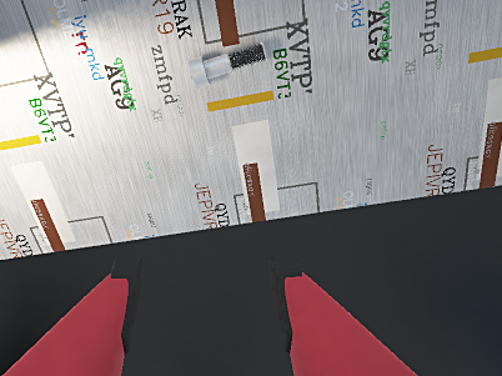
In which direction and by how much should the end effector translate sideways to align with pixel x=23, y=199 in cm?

19.0cm left.

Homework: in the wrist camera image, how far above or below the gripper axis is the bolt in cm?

0.6cm up.

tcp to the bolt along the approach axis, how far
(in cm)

24.0cm.

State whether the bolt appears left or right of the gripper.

Right.

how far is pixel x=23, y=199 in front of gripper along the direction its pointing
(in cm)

26.1cm.

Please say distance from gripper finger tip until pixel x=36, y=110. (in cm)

30.9cm.

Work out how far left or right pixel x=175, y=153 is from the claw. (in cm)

2.7cm left.

